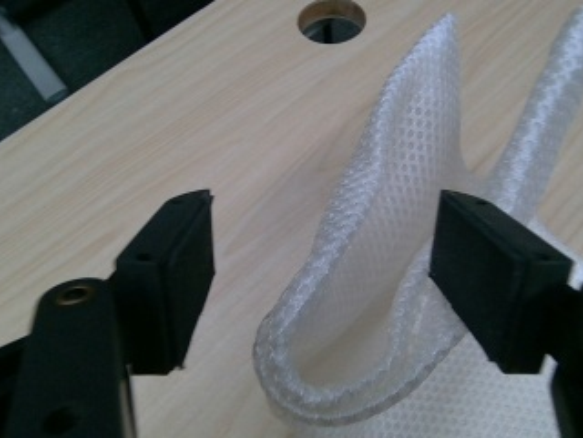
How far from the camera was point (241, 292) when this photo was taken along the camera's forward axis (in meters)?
0.21

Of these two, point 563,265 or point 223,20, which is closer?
point 563,265

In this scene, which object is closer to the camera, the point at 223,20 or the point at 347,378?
the point at 347,378

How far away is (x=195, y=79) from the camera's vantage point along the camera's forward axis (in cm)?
27.6

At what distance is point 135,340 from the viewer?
0.08 meters

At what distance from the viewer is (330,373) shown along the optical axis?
18.5 centimetres

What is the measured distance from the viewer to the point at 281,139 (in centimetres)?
24.7

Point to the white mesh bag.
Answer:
(385,274)

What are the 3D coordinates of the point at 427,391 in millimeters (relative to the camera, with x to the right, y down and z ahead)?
(60, 75, 171)

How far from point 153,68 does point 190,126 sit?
0.210 ft

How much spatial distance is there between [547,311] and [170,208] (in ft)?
0.27

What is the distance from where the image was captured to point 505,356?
0.08 meters

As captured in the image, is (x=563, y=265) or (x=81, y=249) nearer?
(x=563, y=265)

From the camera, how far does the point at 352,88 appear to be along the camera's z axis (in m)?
0.26

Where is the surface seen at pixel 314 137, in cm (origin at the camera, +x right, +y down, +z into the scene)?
(1.4, -5.0, 24.5)

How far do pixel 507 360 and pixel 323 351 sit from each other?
4.70 inches

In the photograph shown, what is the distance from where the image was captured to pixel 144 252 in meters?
0.07

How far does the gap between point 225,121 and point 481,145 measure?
6.27 inches
